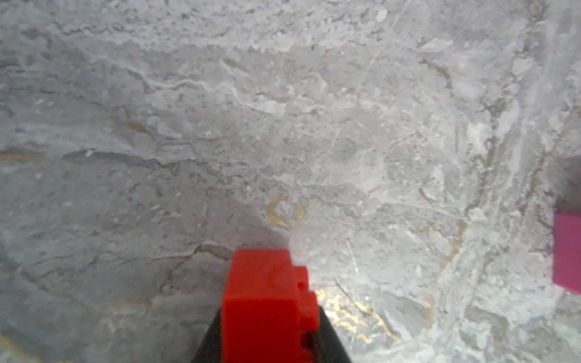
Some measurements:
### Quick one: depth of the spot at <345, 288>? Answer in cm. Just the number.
11.3

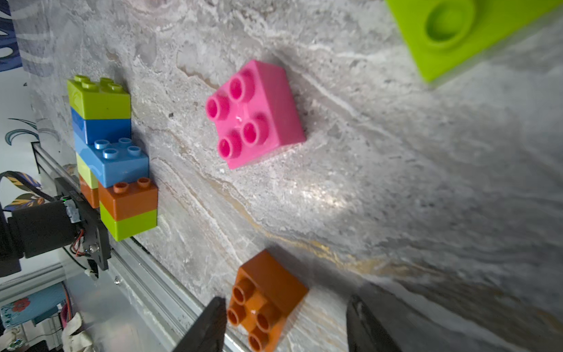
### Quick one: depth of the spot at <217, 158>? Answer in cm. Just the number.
13.7

